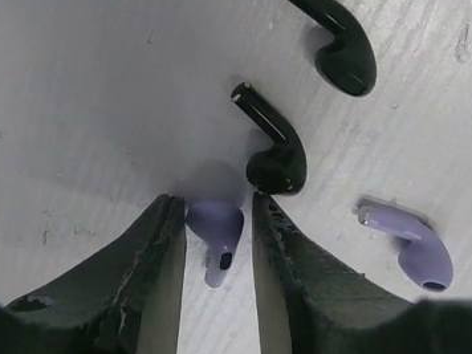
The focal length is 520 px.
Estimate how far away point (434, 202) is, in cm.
14.9
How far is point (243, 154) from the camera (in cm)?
14.2
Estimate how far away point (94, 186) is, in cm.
14.7
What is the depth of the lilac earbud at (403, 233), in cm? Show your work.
Physical size ≈ 2.9 cm
Edge pixels: (377, 204), (449, 284)
Size in the image = √((449 - 377)² + (284 - 204)²) = 108 px
Depth = focal length · physical size / size in the image = 520 · 2.9 / 108 = 14.0 cm
